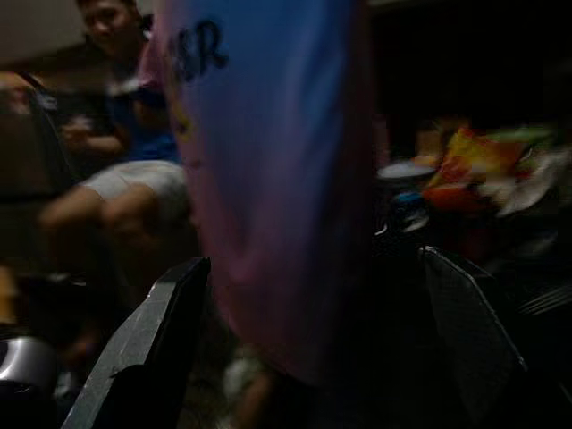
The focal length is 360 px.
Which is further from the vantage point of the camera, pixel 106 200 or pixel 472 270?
pixel 106 200

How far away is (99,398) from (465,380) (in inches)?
3.14

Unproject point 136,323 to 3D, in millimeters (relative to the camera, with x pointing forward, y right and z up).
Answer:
(75, -31, -23)

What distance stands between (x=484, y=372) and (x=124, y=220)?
0.94 metres

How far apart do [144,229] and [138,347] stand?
91.5 cm

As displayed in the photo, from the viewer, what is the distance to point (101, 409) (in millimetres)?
61

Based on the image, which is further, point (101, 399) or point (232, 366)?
point (232, 366)

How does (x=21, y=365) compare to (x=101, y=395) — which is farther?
(x=21, y=365)

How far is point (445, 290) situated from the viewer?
99 millimetres

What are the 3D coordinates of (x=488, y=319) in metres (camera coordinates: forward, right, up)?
(0.078, 0.044, -0.024)

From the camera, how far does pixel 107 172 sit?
0.95 metres

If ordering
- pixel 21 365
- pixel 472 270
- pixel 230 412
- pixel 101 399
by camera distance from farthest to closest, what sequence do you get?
pixel 230 412 > pixel 21 365 > pixel 472 270 > pixel 101 399

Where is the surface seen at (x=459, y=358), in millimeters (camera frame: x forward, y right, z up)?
(90, 43, -37)

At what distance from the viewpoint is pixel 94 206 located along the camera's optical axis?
2.977 feet

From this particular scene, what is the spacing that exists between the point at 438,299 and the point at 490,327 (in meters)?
0.03

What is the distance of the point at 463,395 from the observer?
0.09 m

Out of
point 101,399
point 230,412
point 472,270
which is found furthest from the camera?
point 230,412

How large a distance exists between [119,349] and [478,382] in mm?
77

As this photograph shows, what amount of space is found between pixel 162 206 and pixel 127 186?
0.334 ft

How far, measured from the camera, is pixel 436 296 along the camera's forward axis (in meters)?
0.11

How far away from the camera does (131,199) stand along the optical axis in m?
0.92

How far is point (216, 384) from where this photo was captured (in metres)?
0.97

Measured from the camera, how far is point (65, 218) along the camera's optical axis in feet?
2.90
